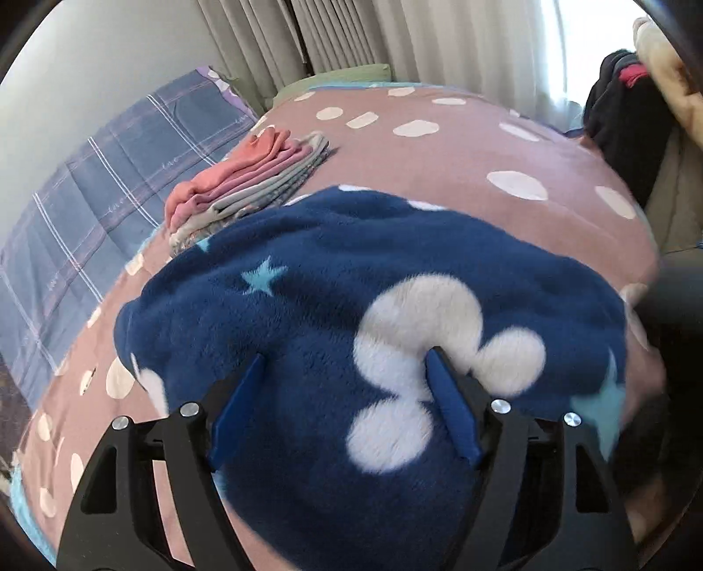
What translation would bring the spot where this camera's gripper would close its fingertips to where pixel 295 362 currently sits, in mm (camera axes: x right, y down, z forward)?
(-21, -5, -28)

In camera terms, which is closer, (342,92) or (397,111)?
(397,111)

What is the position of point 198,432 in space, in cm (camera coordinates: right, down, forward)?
(-4.3, 4.2, 6.1)

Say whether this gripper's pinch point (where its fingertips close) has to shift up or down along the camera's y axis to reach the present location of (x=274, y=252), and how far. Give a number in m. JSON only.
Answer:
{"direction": "up", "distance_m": 0.053}

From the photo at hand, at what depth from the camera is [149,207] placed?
0.70 meters

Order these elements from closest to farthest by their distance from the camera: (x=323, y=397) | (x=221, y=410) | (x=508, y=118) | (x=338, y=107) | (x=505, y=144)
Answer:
1. (x=221, y=410)
2. (x=323, y=397)
3. (x=505, y=144)
4. (x=508, y=118)
5. (x=338, y=107)

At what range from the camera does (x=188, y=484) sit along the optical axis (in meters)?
0.04

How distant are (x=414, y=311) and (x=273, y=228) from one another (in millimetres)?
91

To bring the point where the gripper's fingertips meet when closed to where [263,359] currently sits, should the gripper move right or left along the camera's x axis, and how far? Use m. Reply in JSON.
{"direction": "left", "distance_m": 0.034}

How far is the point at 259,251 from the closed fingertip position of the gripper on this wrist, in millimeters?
75

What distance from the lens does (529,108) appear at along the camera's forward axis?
68.7 cm

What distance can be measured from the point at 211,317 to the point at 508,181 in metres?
0.29

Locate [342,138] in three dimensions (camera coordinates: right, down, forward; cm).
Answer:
(-1.1, -25.8, 42.2)

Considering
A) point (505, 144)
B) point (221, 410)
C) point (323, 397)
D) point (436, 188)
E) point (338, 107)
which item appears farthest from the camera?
point (338, 107)

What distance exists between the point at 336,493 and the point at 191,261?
0.16 m

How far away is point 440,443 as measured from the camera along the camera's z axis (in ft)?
0.25

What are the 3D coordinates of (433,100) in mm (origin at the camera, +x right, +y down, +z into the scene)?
(180, -400, 462)

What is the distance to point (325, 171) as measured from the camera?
0.34 meters

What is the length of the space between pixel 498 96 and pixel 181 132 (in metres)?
1.25

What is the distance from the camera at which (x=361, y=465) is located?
7.9cm

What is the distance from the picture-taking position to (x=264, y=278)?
0.419 ft

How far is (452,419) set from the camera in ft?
0.25

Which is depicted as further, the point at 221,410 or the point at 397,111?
the point at 397,111

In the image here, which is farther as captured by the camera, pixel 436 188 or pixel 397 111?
pixel 397 111

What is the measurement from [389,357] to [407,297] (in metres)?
0.03

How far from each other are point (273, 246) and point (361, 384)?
0.284 feet

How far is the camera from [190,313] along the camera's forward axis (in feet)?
0.42
